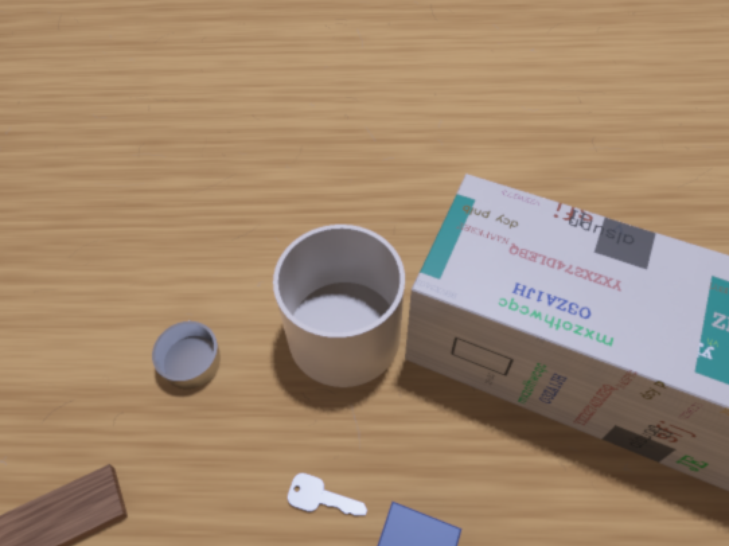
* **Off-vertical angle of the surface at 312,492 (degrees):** 90
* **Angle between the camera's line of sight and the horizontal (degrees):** 58
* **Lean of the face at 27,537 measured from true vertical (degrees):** 90
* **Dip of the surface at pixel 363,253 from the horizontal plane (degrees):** 90
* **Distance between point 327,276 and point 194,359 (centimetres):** 10
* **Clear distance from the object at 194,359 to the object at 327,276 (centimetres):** 4
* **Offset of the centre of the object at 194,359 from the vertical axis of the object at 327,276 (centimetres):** 10
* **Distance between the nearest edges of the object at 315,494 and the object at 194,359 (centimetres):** 8
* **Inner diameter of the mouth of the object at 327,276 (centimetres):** 7
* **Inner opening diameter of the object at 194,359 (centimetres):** 4
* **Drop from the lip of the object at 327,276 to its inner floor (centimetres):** 6
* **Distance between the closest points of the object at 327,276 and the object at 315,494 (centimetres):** 6
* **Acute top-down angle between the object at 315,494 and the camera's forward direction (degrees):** 72
